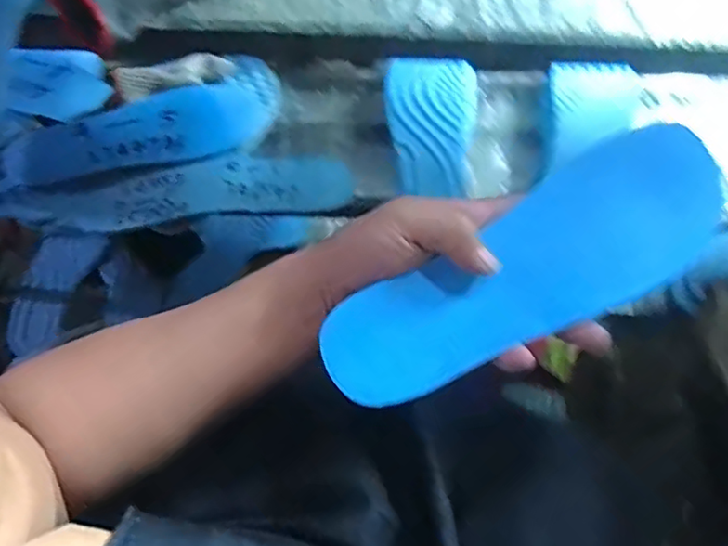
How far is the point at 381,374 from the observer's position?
326 mm

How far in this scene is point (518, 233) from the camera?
33.1 cm

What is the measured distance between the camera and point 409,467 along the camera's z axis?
0.454 metres

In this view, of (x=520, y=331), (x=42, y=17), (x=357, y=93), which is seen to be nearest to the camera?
(x=520, y=331)

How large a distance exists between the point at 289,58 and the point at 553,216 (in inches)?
16.34

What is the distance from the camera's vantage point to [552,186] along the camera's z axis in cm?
33.6

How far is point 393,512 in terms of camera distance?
0.439 meters

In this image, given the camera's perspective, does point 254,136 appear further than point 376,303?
Yes

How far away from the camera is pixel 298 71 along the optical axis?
651 millimetres

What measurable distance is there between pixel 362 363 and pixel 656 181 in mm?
192

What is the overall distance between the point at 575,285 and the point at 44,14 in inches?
20.46

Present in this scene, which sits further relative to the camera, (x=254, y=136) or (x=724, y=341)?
(x=254, y=136)

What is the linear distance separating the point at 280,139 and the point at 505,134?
0.237 m

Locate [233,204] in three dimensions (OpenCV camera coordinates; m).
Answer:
(-0.123, -0.064, 0.563)

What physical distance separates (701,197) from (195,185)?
0.419 meters

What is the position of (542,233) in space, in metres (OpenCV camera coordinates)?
(0.099, -0.022, 0.331)

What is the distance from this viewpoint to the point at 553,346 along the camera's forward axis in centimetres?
60.3

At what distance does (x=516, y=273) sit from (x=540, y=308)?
0.023m

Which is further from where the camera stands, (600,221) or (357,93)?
(357,93)

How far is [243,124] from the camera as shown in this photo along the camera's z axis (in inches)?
23.92

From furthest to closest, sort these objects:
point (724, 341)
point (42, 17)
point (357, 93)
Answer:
1. point (357, 93)
2. point (42, 17)
3. point (724, 341)

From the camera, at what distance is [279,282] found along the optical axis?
0.347 metres

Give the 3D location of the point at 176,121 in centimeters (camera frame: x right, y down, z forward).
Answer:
(-19.2, -15.6, 61.5)
